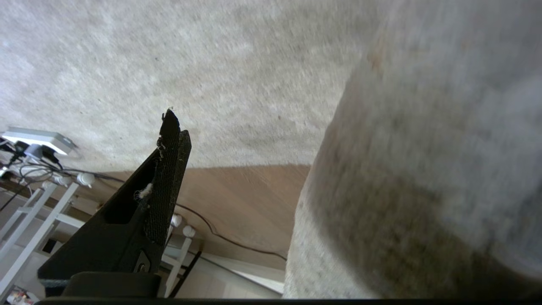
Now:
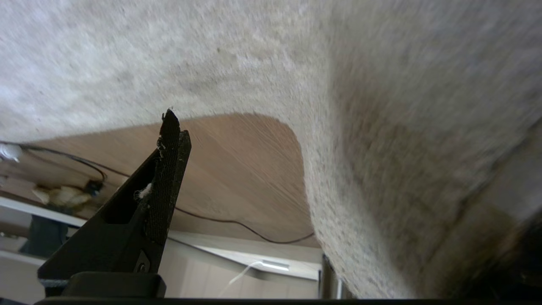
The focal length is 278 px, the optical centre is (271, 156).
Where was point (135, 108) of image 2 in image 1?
[197, 154]
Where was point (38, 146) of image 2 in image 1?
[108, 176]
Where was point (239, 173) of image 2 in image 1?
[286, 213]
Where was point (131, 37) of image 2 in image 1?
[203, 104]
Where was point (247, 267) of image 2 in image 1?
[283, 296]
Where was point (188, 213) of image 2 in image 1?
[230, 242]
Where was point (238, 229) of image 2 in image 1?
[278, 260]
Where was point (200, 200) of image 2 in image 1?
[244, 232]
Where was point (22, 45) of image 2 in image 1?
[115, 105]
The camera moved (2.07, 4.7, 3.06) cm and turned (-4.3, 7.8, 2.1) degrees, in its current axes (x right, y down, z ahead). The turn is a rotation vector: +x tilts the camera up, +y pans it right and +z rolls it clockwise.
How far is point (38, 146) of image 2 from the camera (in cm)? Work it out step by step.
In image 1: (108, 176)
Lens distortion: small
Corrected for the turn = (108, 176) rotated by (4.3, -7.8, -2.1) degrees = (54, 163)
Parallax in y = 163 - 146 = 17 px
Pixels from centre = 163 - 156 = 7 px
Depth = (focal length * move down - pixels from centre * move ahead) / parallax = (278 * 4.7 - 7 * 3.06) / 17 = (1306.6 - 21.42) / 17 = 1285.18 / 17 = 75.6 cm
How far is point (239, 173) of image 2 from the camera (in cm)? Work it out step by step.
In image 1: (286, 213)
Lens distortion: small
Corrected for the turn = (286, 213) rotated by (4.3, -7.8, -2.1) degrees = (250, 192)
Parallax in y = 192 - 173 = 19 px
Pixels from centre = 192 - 156 = 36 px
Depth = (focal length * move down - pixels from centre * move ahead) / parallax = (278 * 4.7 - 36 * 3.06) / 19 = (1306.6 - 110.16) / 19 = 1196.44 / 19 = 63.0 cm
